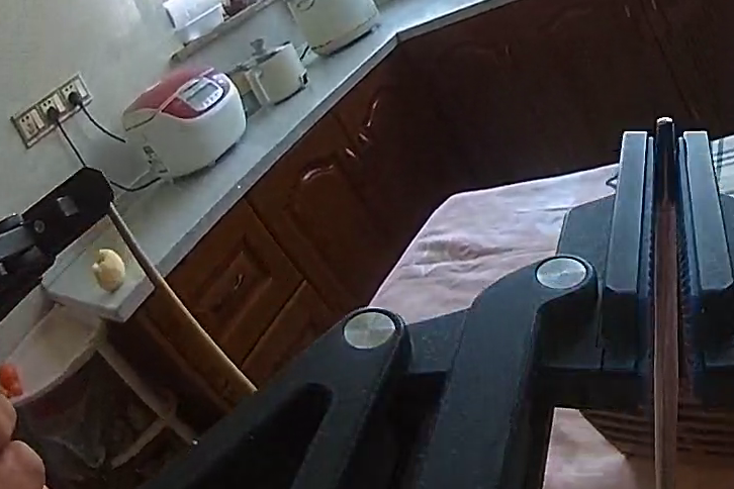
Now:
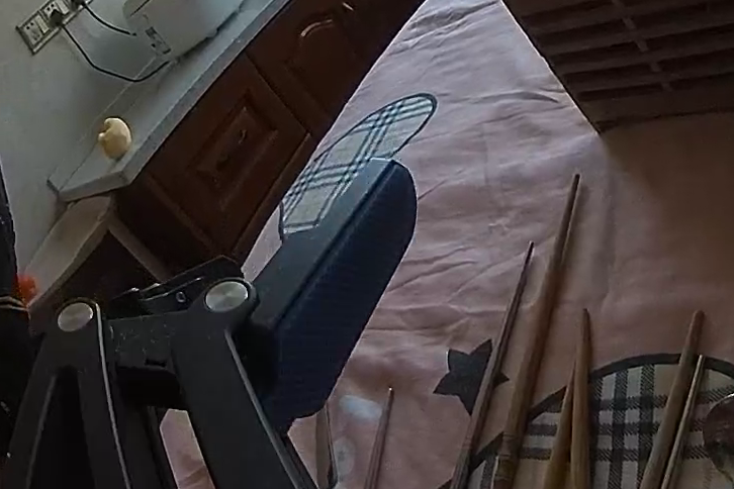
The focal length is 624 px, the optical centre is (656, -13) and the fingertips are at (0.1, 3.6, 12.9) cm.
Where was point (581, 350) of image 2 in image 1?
out of view
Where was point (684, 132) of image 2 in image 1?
[707, 478]
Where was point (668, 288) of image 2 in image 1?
out of view
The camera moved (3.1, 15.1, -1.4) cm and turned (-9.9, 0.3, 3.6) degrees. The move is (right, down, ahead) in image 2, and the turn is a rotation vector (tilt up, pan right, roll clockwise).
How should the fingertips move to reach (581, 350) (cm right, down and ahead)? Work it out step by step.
Same point in image 1: out of view, so can't triangulate
Depth by eye ≈ 23.1 cm
Right of the camera ≈ -3.2 cm
Down from the camera ≈ 15.5 cm
From the fingertips = (right, down, depth) − fingertips = (-3.2, 15.5, 23.1) − (0.1, 3.6, 12.9) = (-3.3, 11.9, 10.2) cm
Is that point where the fingertips would close? no
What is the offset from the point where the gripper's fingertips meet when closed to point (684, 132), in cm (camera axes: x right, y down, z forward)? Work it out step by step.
Same point in image 1: (707, 478)
Lens distortion: too large to triangulate
Depth by eye ≈ 33.0 cm
Right of the camera ≈ 1.5 cm
Down from the camera ≈ 7.9 cm
From the fingertips = (right, down, depth) − fingertips = (1.5, 7.9, 33.0) − (0.1, 3.6, 12.9) = (1.4, 4.3, 20.1) cm
Is that point where the fingertips would close? no
